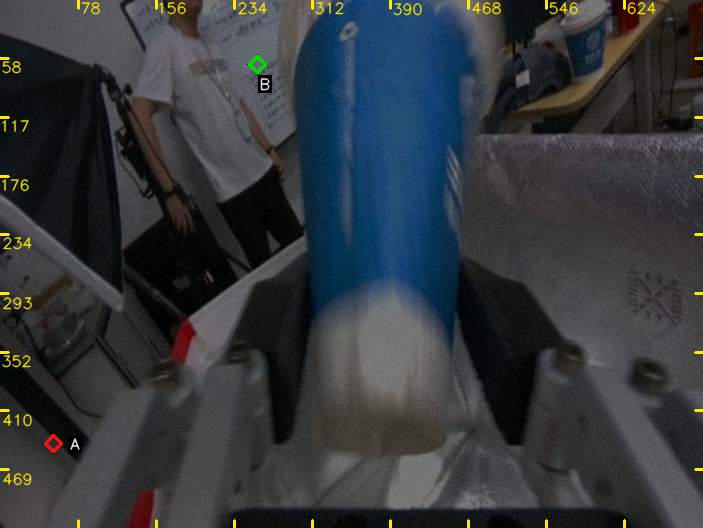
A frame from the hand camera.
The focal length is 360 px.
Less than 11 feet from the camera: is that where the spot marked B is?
yes
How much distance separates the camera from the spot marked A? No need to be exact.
~3 feet
